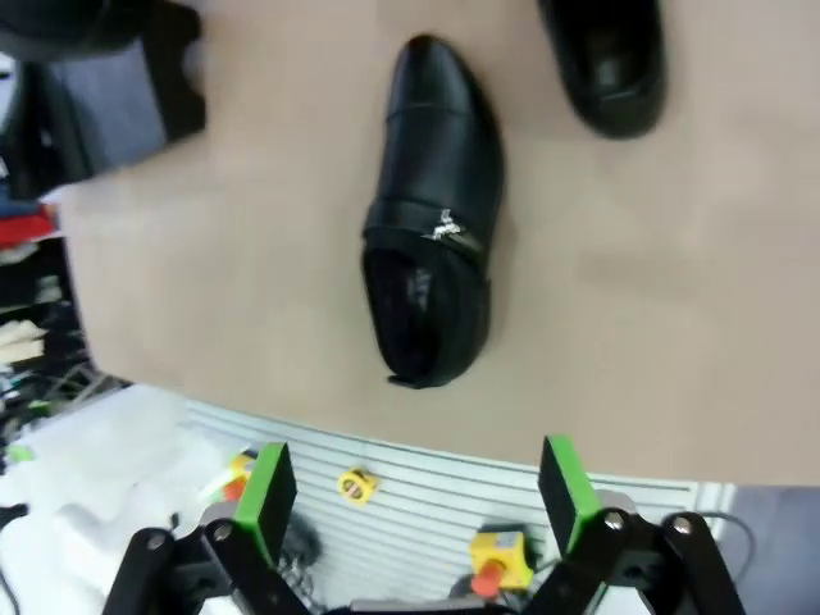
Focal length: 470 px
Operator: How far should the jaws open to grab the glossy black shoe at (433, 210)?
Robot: Approximately 9.3cm.
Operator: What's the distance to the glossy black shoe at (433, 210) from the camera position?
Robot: Approximately 30.8cm.
